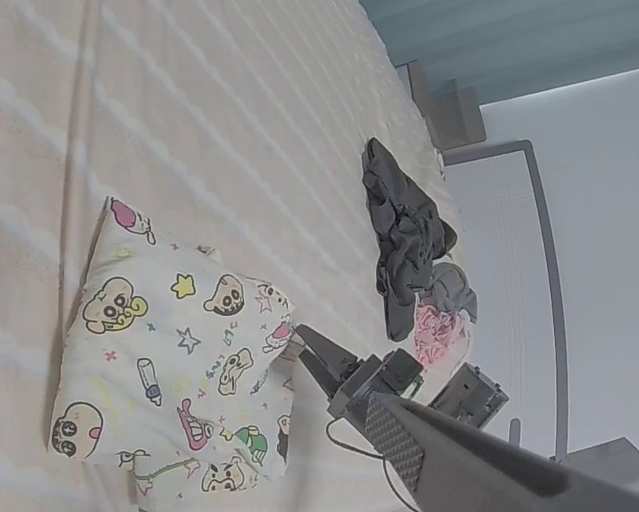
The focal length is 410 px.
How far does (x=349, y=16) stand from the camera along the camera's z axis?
1.075m

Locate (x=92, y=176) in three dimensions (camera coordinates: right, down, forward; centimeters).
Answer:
(-17.7, -6.2, 28.4)

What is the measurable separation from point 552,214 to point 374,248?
1193 mm

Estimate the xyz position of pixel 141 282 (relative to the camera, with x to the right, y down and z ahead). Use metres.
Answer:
(-0.129, 0.022, 0.281)

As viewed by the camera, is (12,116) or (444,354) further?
(444,354)

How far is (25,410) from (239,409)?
0.724ft

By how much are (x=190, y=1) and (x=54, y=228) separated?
1.143 ft

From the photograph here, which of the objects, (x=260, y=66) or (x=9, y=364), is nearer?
(x=9, y=364)

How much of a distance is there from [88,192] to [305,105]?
0.497 meters

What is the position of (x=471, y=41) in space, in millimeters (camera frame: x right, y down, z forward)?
(756, -940, 1774)

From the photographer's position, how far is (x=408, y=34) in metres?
1.758

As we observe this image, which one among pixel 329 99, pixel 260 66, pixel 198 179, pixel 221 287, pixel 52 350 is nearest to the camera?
pixel 52 350

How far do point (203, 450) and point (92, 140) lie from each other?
0.962ft

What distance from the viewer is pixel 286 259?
22.32 inches

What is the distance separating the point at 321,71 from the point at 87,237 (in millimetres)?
662

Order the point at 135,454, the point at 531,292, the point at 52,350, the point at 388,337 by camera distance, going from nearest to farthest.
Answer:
the point at 52,350 < the point at 135,454 < the point at 388,337 < the point at 531,292

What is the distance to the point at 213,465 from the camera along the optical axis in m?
0.374

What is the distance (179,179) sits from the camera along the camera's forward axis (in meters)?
0.382

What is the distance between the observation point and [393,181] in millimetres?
953

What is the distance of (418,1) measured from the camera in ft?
5.190

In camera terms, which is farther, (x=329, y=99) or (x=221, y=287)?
(x=329, y=99)

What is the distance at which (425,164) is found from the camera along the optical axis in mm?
1545

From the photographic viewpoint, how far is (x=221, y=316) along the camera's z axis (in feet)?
1.172
